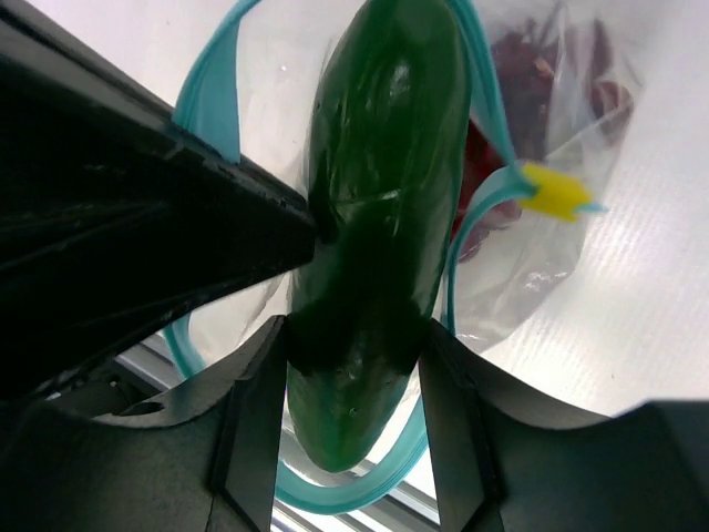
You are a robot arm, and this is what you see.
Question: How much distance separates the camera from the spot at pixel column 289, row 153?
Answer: 273 mm

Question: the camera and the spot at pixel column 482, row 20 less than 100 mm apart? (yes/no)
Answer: no

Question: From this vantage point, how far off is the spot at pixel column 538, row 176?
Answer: 199 mm

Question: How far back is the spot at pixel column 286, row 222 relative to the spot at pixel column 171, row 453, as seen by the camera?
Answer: 36 mm

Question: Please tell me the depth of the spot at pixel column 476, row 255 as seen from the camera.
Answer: 233 mm

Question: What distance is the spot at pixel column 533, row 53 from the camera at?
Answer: 204 mm

